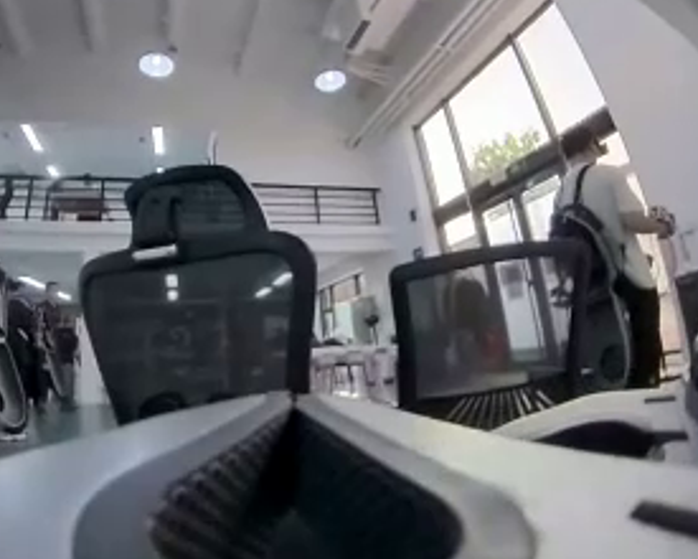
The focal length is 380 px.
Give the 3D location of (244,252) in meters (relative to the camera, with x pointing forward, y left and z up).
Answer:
(0.616, 0.171, 0.042)

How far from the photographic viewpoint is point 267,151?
20.398ft

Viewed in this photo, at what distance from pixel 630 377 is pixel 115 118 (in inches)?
267.51

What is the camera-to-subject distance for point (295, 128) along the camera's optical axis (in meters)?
6.417

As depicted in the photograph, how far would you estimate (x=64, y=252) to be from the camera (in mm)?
4315

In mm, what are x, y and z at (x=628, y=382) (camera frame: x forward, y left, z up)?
(2004, -1592, -631)

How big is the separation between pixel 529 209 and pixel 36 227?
658.6 cm

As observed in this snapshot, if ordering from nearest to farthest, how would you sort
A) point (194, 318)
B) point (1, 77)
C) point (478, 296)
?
point (194, 318) < point (478, 296) < point (1, 77)

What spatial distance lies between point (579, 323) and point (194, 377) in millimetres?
862

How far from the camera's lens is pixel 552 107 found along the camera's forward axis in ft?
13.911

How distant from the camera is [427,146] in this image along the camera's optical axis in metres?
6.330

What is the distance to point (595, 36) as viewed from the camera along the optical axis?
10.717 feet

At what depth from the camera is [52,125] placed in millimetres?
4602

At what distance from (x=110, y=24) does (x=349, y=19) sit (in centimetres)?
376.0

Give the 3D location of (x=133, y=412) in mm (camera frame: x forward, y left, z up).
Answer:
(692, 419, -281)

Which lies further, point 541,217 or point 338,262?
point 338,262

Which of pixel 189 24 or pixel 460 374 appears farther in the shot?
pixel 189 24

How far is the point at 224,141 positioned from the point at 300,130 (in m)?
1.422

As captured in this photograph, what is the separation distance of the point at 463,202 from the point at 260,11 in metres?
4.306

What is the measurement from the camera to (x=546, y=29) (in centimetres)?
402.9

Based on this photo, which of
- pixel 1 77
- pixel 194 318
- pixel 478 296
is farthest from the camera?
pixel 1 77

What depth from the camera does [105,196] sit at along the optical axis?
195.60 inches

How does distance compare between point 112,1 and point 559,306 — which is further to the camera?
point 112,1
